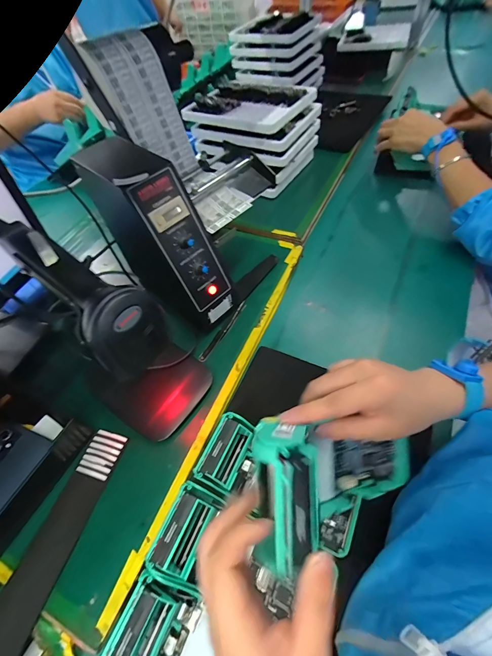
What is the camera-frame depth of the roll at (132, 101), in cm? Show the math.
Edges: (107, 35), (190, 173)
Actual size parallel to the image plane ≈ 21.2 cm
Apparent size = √((190 - 107)² + (173 - 35)²) = 161 px
Focal length ≈ 300 px
Depth = focal length × actual size / apparent size = 300 × 21.2 / 161 = 39.5 cm
